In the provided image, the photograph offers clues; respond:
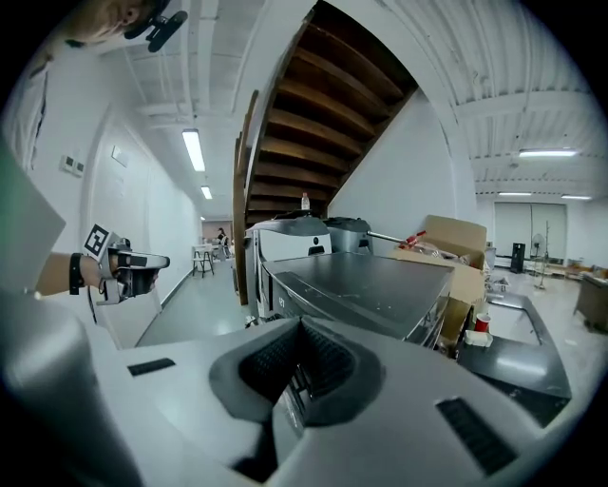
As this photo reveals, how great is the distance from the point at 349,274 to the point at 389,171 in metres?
1.524

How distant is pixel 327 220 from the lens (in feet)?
4.660

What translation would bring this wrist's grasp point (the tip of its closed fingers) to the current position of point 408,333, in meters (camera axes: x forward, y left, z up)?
(0.038, -0.143, -0.063)

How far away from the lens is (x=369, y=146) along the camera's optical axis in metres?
1.428

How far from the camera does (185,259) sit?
8.958 feet

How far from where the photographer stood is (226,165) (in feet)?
8.318

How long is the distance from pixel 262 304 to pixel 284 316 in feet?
2.333

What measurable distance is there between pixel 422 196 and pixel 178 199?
393.4cm

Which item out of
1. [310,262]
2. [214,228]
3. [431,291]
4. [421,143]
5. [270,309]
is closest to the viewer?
[431,291]

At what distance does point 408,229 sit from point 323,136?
1.281 m

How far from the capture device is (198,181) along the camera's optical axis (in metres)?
2.994

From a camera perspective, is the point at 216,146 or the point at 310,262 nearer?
the point at 310,262

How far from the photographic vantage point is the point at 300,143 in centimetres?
130.7

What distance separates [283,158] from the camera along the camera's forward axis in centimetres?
137.5

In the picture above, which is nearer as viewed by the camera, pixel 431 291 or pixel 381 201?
pixel 431 291

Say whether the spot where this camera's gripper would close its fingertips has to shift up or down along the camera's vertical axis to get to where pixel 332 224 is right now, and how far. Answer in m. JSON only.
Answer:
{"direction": "up", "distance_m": 0.247}

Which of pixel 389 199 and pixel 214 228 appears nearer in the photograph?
pixel 389 199

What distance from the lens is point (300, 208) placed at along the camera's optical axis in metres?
2.074

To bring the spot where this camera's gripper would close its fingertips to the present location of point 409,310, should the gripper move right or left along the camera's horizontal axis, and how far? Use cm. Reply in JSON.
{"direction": "right", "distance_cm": 18.3}

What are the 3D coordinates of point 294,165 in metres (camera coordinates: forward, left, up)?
(1.508, 0.118, 0.911)

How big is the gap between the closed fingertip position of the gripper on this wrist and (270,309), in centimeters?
40.4

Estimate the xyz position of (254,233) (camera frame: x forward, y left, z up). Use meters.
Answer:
(1.015, 0.368, 0.083)

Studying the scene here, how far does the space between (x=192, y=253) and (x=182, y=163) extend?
7.446 feet

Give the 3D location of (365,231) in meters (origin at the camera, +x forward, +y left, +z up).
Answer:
(1.375, -0.614, 0.133)

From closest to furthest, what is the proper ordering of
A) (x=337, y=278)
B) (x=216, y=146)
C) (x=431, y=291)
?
1. (x=431, y=291)
2. (x=337, y=278)
3. (x=216, y=146)

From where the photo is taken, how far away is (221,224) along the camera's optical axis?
3.901 meters

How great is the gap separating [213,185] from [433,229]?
461.7 cm
